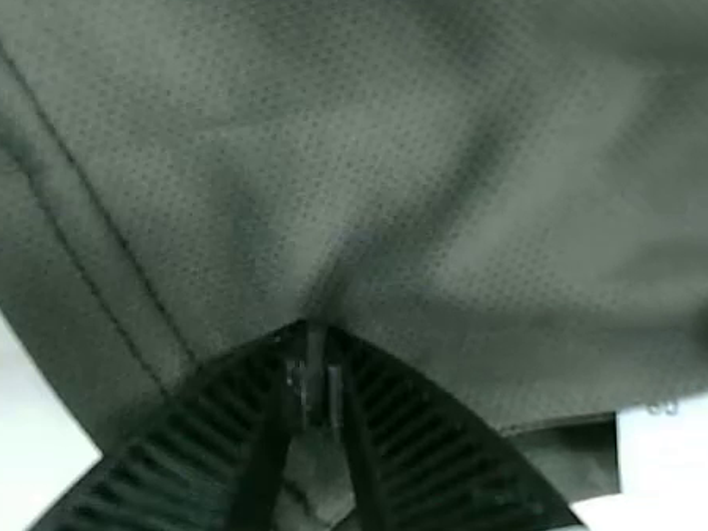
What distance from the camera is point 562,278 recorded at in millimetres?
120

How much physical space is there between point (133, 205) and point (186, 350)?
1.07 inches

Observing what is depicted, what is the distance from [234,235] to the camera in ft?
0.375

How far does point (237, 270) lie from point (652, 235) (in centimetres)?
7.1

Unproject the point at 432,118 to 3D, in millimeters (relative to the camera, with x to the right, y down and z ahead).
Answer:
(12, -22, 108)

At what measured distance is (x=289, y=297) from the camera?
0.119 m

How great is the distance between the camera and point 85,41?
0.329 ft

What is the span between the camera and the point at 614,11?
0.101 metres

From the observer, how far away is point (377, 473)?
0.302ft

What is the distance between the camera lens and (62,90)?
0.102 meters

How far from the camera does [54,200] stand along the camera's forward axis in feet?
0.357

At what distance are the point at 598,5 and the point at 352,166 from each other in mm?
42

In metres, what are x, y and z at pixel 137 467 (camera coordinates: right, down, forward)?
(-0.027, 0.026, 0.092)

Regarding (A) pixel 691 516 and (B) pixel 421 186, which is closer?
(B) pixel 421 186

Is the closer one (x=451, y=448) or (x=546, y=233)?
(x=451, y=448)

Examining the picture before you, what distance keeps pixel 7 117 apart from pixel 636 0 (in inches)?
3.62

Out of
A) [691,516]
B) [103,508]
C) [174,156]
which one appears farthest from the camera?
[691,516]
